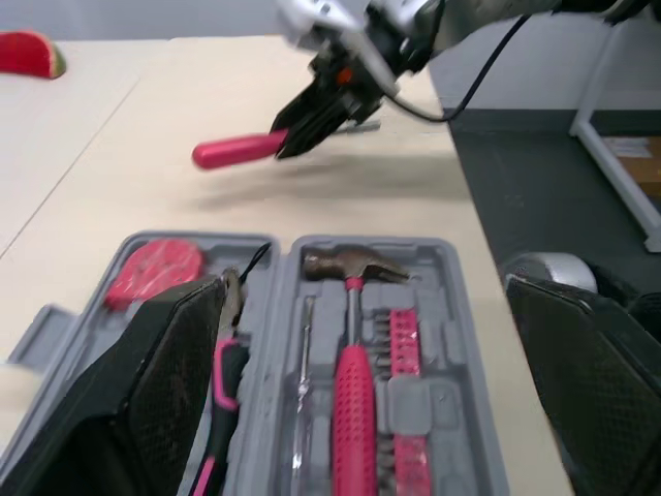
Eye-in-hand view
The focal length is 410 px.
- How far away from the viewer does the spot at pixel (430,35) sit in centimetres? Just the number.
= 29.9
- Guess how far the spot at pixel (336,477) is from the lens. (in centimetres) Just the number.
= 19.6
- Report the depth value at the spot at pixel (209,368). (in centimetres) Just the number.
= 8.9
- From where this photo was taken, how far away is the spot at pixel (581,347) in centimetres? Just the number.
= 7.3
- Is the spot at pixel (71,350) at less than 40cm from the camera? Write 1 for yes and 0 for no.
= 1
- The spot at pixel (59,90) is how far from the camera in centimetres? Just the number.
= 53.4
